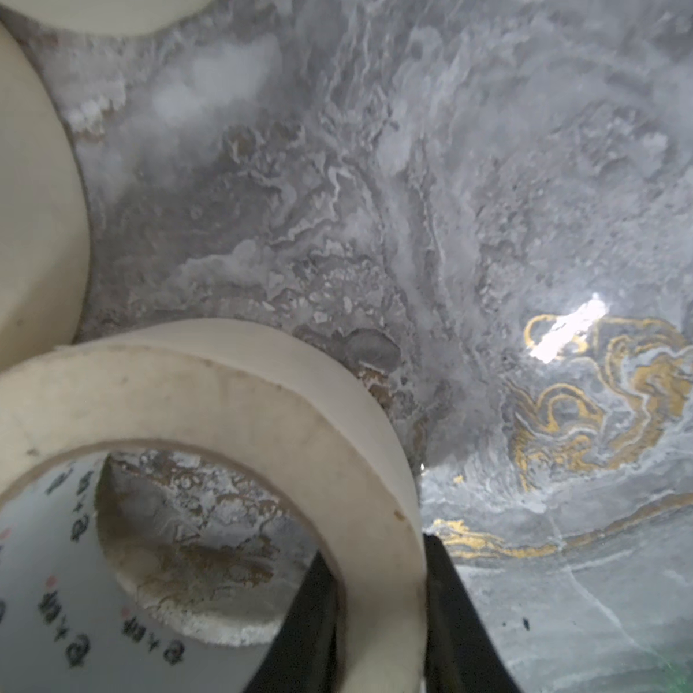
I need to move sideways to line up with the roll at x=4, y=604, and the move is 90 millimeters left.
